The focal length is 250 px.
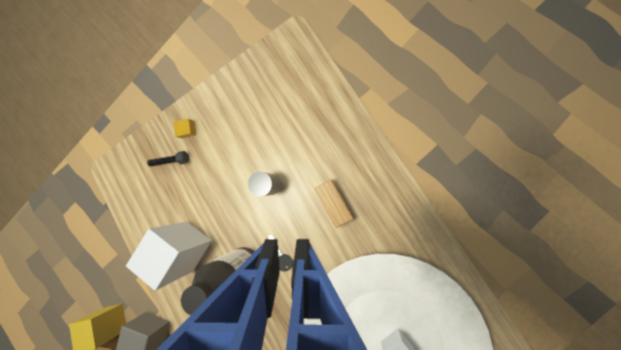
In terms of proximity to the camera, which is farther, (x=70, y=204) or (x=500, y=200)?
(x=70, y=204)

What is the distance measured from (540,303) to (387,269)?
19.2cm

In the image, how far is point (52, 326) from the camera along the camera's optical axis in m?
0.435

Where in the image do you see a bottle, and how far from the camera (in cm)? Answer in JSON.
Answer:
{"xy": [212, 278], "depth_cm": 28.2}

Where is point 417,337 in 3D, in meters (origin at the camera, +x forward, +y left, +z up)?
(0.335, -0.142, -0.215)

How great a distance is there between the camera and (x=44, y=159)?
1405 mm

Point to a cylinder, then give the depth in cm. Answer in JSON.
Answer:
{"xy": [264, 184], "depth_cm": 33.6}

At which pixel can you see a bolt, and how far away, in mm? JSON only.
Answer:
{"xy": [179, 157], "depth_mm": 391}

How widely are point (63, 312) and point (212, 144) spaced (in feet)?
1.279

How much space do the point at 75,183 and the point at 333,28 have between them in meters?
0.511

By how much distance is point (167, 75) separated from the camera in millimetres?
427

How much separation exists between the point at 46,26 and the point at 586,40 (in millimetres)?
2300

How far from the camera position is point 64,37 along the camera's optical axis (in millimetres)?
1432

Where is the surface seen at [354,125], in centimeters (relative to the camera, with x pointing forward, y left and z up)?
(36.9, -6.4, 7.2)

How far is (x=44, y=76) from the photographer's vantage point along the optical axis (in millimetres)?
1440

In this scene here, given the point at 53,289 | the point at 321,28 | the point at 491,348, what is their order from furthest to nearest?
the point at 53,289, the point at 321,28, the point at 491,348

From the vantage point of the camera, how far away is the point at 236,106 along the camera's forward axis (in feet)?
1.317

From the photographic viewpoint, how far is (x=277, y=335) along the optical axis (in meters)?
0.370

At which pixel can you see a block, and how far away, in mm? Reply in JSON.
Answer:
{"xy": [334, 203], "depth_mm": 346}

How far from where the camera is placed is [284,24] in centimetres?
39.6

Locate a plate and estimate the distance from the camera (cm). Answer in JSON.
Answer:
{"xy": [408, 304], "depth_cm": 33.9}

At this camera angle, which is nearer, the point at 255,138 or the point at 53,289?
the point at 255,138

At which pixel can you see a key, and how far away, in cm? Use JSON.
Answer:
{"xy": [284, 261], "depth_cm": 37.1}
